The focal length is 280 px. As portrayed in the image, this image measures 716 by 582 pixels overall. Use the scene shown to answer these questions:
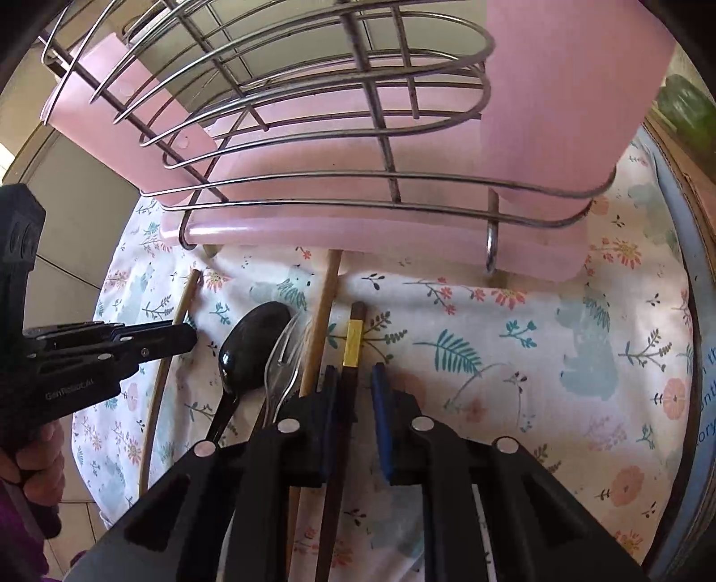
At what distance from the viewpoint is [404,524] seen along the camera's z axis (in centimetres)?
9.5

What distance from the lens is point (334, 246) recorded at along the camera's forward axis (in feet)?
0.411

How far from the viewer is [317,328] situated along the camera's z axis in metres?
0.127

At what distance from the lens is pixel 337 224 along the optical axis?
11.7 centimetres

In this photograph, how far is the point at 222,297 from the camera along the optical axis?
157 mm

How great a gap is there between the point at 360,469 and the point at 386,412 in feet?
0.153

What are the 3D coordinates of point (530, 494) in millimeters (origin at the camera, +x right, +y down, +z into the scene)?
(47, 51, 50)

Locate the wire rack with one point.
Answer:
(372,99)

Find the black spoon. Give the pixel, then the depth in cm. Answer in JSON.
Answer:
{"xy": [253, 349], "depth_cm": 13.6}

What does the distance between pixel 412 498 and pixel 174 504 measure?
0.096m

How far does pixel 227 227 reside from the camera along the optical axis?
0.452 ft

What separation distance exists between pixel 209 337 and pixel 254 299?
40 mm

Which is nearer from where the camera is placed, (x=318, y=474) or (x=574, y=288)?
(x=318, y=474)

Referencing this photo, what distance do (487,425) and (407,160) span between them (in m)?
0.141

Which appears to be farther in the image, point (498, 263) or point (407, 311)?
point (407, 311)

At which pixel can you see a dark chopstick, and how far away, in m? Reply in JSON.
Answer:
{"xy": [353, 340], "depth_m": 0.127}

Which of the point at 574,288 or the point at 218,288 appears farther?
the point at 218,288

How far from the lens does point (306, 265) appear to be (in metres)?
0.151

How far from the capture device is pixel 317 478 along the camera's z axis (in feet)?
0.213

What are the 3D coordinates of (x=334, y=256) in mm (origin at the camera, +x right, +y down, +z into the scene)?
(-12, -25, 145)
